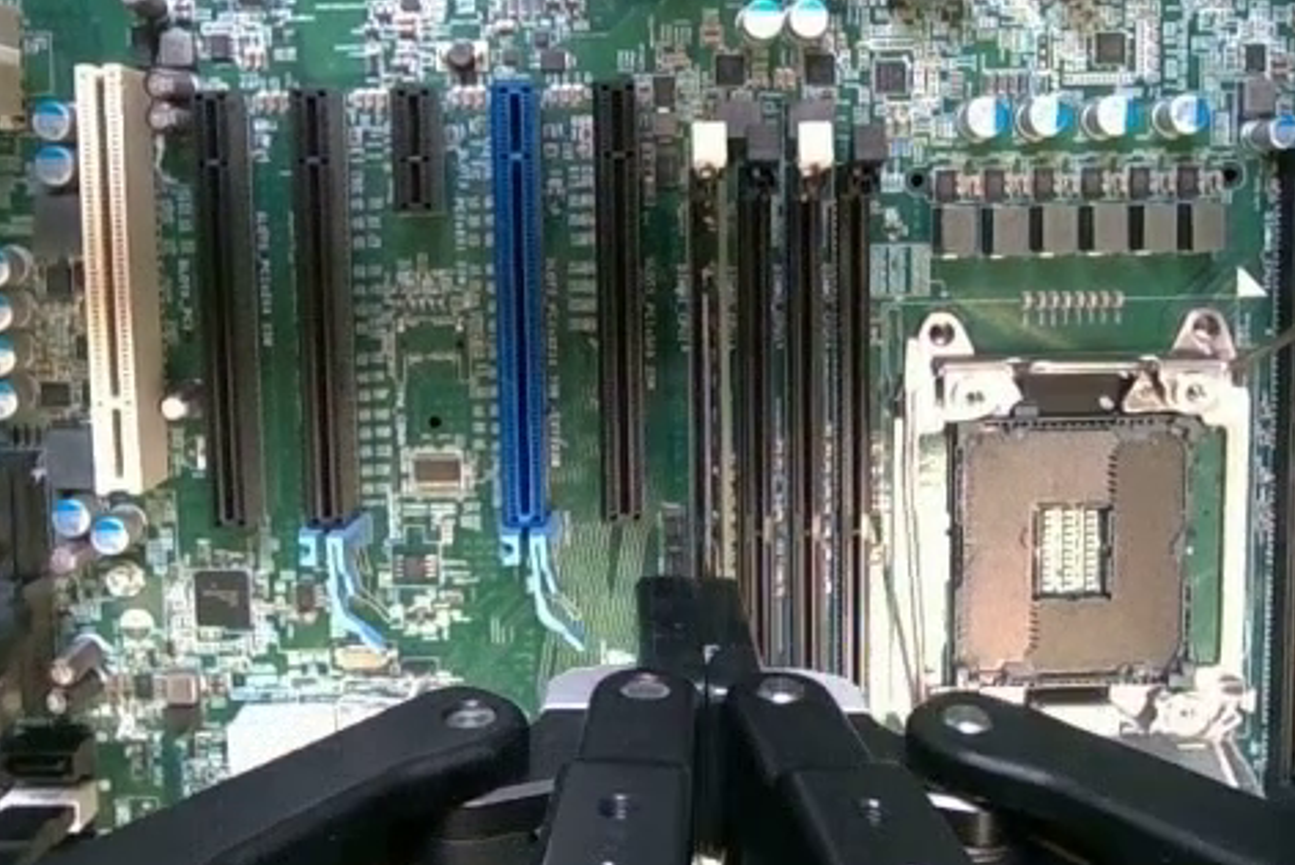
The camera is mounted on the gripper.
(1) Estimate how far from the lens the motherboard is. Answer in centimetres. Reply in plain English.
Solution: The range from the camera to the motherboard is 23 cm.
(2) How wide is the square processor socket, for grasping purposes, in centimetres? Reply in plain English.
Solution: Edge to edge, the square processor socket spans 5 cm.
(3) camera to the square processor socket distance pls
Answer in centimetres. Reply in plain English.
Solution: The photo places the square processor socket at a depth of 23 cm.
